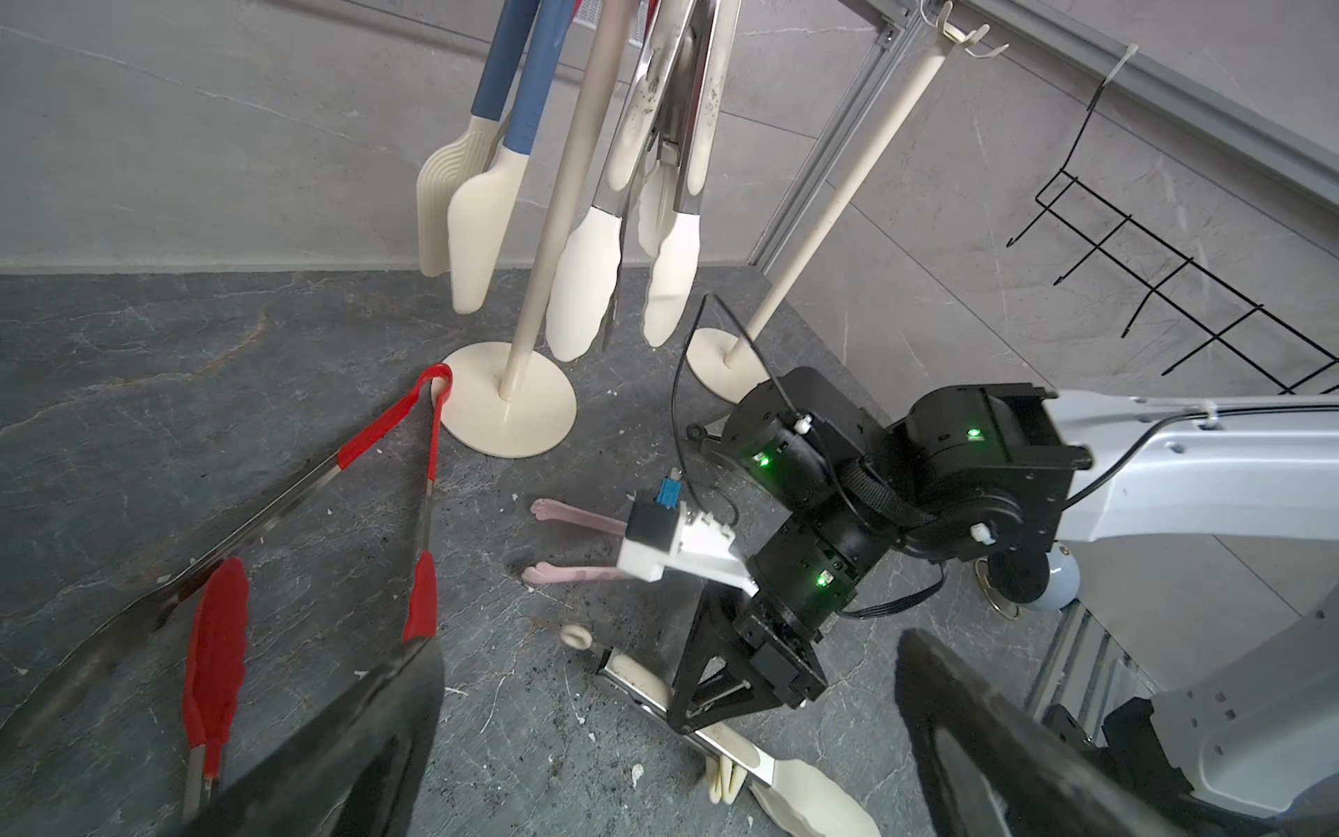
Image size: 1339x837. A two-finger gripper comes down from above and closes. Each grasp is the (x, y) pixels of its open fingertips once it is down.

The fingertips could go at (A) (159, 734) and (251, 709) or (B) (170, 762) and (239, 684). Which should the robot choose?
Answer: A

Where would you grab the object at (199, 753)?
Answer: [[173, 665], [259, 649]]

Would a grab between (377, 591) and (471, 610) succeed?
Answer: Yes

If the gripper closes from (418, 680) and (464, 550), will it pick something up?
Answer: No

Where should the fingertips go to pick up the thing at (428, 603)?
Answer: [[391, 605], [455, 603]]

